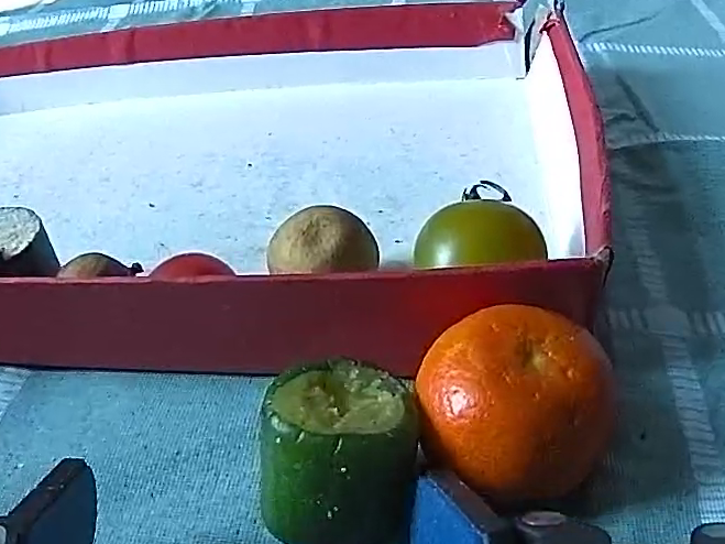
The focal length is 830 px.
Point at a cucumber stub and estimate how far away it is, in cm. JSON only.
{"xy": [336, 461], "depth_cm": 15.0}
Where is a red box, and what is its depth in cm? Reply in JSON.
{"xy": [141, 318], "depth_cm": 20.1}
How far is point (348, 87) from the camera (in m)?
0.339
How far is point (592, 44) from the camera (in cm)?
35.8
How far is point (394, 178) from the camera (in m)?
0.275
